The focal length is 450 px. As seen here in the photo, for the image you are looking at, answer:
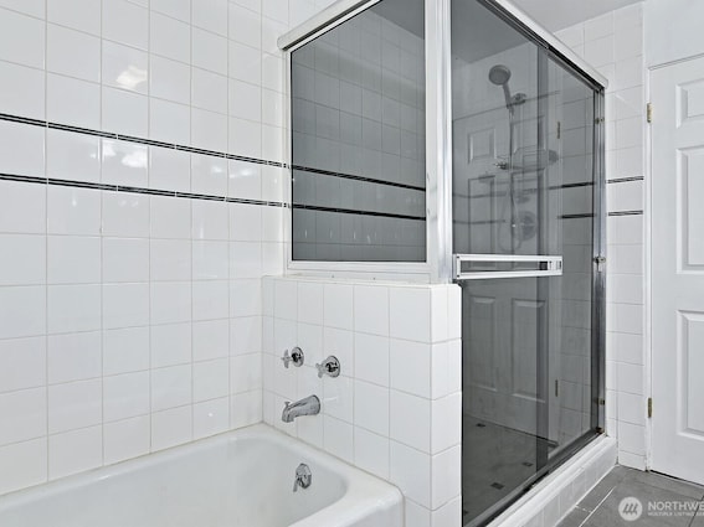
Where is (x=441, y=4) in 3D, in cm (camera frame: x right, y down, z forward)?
(28, -81, 140)

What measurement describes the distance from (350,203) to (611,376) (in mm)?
1829

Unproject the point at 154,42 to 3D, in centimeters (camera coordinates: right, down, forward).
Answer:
(-72, -81, 162)

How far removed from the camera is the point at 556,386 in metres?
2.07

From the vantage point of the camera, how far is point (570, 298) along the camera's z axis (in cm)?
221

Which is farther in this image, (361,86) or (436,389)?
(361,86)

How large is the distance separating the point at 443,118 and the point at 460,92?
139 mm

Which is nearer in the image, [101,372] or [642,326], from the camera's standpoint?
[101,372]

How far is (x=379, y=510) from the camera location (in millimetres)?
1296

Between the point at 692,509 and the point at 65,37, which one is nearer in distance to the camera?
the point at 65,37

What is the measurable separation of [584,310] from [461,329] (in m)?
1.24

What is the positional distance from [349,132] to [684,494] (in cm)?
225

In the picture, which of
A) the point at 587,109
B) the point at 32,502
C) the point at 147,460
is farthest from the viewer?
the point at 587,109

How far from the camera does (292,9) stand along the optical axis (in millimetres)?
2068

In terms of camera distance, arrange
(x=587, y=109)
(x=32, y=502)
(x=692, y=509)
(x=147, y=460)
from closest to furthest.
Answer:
(x=32, y=502)
(x=147, y=460)
(x=692, y=509)
(x=587, y=109)

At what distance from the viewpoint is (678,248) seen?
7.52 feet

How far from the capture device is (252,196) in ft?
6.25

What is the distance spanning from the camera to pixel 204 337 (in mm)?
1762

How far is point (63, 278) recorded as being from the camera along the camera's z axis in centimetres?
142

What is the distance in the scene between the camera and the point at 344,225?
1.74 m

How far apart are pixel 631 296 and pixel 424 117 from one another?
1.71 m

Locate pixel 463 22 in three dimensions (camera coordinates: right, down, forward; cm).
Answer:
(37, -80, 150)

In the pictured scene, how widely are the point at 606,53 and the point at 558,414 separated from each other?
1.96 meters
